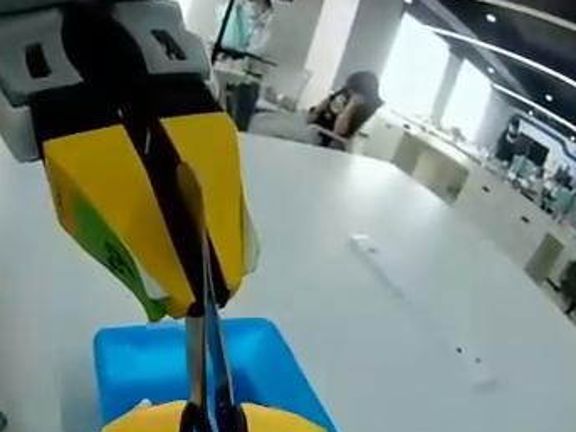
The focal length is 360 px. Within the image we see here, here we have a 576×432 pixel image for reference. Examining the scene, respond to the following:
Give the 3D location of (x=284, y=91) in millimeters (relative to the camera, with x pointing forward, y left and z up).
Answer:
(3443, -2, 1250)

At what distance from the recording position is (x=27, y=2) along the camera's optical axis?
3.51 inches

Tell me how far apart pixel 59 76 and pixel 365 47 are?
4.390 m

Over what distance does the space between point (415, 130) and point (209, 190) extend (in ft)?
10.607

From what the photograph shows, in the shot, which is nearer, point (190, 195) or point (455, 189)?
point (190, 195)

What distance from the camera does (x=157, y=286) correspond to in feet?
0.221

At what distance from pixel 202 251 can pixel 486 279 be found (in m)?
0.705

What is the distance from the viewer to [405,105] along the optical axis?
4.546 metres

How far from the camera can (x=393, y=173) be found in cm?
107.2

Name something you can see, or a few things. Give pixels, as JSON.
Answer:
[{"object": "tweezers", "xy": [193, 323]}]

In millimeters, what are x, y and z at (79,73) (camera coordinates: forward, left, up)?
(86, 59, 44)

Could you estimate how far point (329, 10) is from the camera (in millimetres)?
3851

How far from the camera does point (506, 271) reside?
736 millimetres

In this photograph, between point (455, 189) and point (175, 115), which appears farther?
point (455, 189)

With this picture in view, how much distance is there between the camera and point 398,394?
0.944 ft

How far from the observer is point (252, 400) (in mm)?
226

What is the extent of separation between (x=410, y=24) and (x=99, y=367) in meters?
5.093

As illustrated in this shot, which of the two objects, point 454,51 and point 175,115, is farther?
point 454,51
